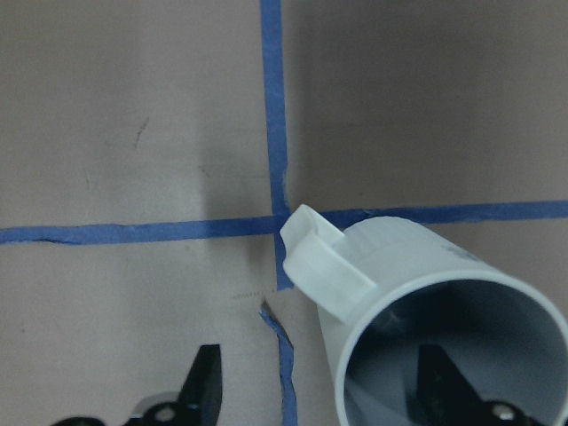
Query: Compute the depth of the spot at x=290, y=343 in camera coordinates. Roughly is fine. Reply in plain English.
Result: That's 24 cm.
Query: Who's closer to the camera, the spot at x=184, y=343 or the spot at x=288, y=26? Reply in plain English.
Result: Closer: the spot at x=288, y=26
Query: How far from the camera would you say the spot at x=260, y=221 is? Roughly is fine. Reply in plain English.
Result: About 22 cm from the camera.
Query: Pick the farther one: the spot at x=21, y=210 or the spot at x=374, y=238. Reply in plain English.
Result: The spot at x=21, y=210 is the farther one.
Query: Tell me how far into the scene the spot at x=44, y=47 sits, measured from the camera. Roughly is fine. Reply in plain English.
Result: Roughly 20 cm from the viewpoint.
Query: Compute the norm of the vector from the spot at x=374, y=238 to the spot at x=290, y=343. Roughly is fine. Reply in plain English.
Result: They're about 9 cm apart.
